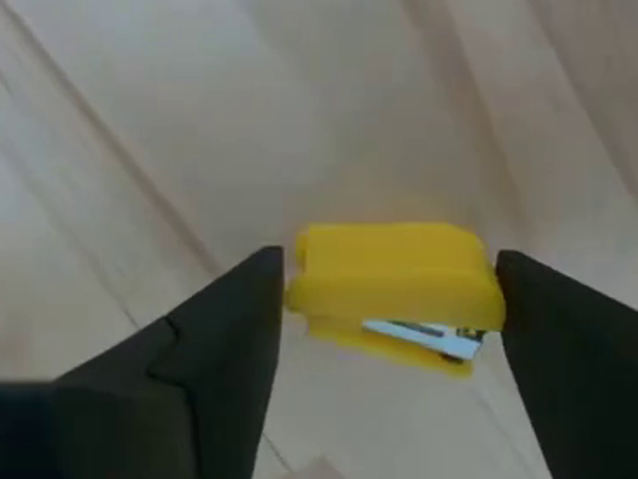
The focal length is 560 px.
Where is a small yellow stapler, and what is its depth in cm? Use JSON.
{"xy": [393, 277], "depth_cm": 9.0}
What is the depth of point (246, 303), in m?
0.080
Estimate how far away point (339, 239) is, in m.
0.099
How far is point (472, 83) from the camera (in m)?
0.100
